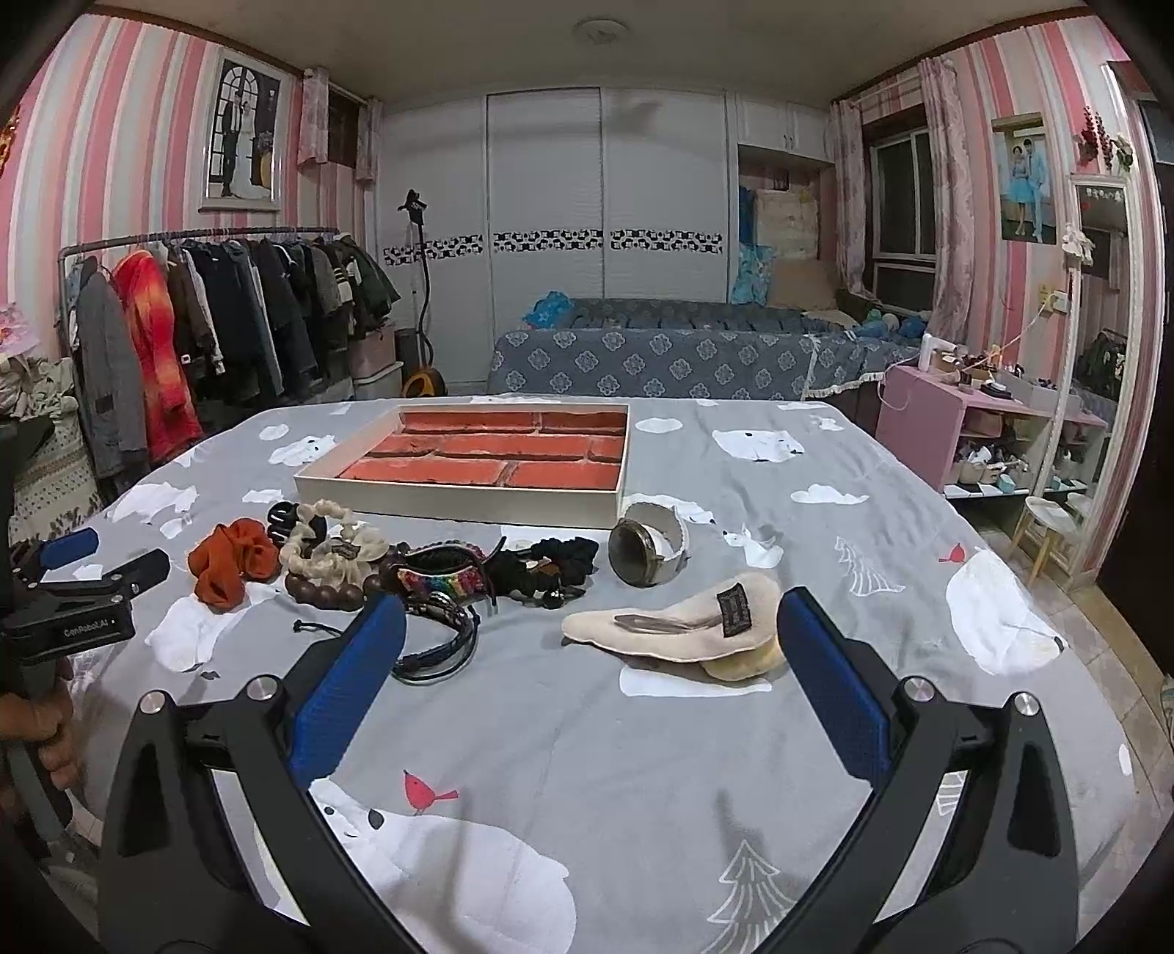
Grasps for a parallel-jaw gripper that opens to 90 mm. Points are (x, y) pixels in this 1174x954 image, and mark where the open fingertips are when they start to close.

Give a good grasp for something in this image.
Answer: [[594, 537], [708, 550]]

